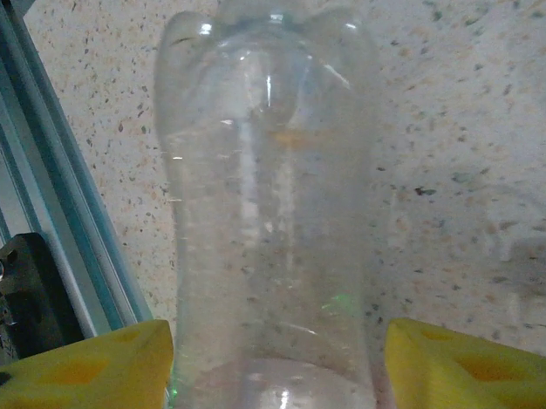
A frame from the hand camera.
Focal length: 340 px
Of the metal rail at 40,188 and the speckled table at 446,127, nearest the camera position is the speckled table.
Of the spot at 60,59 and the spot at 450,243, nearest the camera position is the spot at 450,243.
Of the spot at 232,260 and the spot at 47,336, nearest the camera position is the spot at 232,260.
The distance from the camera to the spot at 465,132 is 0.110 m.
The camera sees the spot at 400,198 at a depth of 0.119 m.
